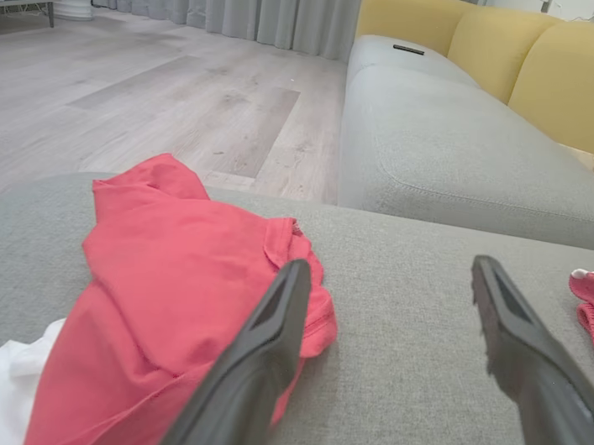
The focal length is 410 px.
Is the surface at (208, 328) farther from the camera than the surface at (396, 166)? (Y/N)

N

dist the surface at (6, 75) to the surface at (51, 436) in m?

~2.02 m

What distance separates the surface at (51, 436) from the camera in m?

~0.18 m

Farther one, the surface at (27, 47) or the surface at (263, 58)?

The surface at (263, 58)

